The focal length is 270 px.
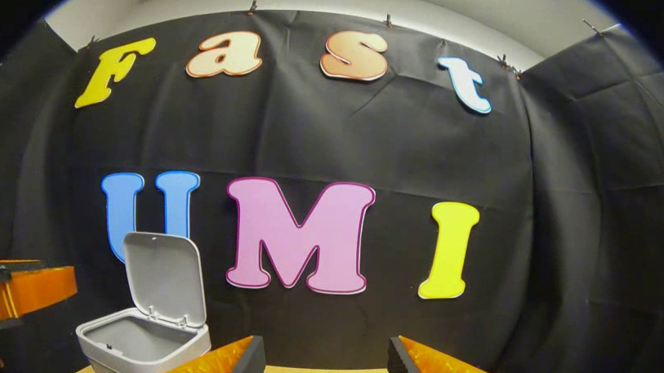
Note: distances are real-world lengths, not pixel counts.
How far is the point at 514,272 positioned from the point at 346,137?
0.811 meters

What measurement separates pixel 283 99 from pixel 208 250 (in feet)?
1.687

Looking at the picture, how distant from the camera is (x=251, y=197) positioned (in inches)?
25.43

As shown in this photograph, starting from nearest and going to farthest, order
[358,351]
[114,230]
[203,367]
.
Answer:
[203,367], [114,230], [358,351]

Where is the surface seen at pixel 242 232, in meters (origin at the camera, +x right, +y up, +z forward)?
(-0.231, -0.130, 0.637)

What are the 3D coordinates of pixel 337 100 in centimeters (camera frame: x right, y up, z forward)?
(1.9, 28.2, 71.3)

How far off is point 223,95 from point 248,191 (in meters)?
0.328

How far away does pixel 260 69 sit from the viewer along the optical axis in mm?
680

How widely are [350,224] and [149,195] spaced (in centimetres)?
56.0

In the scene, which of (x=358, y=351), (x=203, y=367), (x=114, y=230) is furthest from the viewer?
(x=358, y=351)

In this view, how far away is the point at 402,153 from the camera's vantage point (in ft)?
2.362

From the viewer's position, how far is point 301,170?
0.677 meters

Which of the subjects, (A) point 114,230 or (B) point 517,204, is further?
(B) point 517,204

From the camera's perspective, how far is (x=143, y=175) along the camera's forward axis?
1.908 feet

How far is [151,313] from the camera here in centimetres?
38.9

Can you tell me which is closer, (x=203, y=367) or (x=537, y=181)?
(x=203, y=367)

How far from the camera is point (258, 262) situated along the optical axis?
2.091 feet

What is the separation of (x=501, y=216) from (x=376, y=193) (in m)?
0.473

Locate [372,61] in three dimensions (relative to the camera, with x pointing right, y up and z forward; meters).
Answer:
(0.135, 0.472, 0.757)

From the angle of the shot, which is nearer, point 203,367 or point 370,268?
point 203,367

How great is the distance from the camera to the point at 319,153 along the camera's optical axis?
687mm

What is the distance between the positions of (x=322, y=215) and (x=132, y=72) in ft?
2.727

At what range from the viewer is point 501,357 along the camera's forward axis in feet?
2.301
